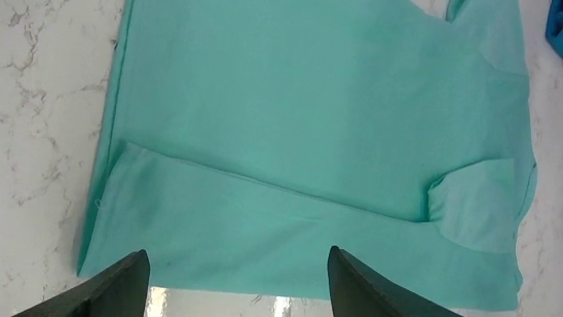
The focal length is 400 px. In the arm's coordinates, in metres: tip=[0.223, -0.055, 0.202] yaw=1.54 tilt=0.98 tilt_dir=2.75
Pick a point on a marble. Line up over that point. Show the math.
Marble: pixel (10, 36)
Where the gripper would land: (128, 235)
Gap right in the image: about -0.082 m
Gap up in the image: about 0.141 m
Image right, in the arm's axes = (cos(yaw), sin(yaw)) = (cos(1.54), sin(1.54)) = (0.031, 1.000)
Image up, in the arm's axes = (-sin(yaw), cos(yaw)) = (-1.000, 0.031)
Move = gap right * image right + gap up * image up = -0.082 * (0.031, 1.000) + 0.141 * (-1.000, 0.031) = (-0.144, -0.078) m
Target = tip + move = (0.223, -0.055) + (-0.144, -0.078) = (0.079, -0.133) m
Length of the move = sqrt((-0.144)^2 + (-0.078)^2) = 0.164 m
Lined up before the move (within 0.02 m)? 0.164 >= 0.02, so no
